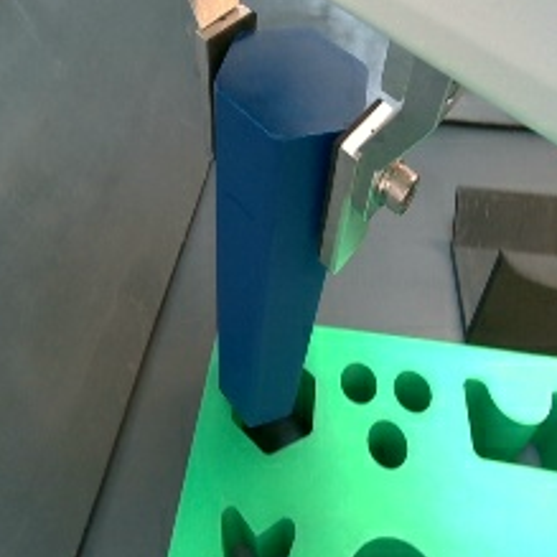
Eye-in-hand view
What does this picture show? A metal gripper holds a blue hexagonal peg at a hexagonal hole in a green board that has holes of various shapes.
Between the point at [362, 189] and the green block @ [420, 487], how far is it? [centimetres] about 14.7 centimetres
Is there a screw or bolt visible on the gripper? Yes, a metal bolt is visible on the right-hand finger.
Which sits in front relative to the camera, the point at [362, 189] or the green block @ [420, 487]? the point at [362, 189]
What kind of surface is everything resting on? A flat, dark grey surface
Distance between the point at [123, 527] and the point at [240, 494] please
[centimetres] about 9.5 centimetres
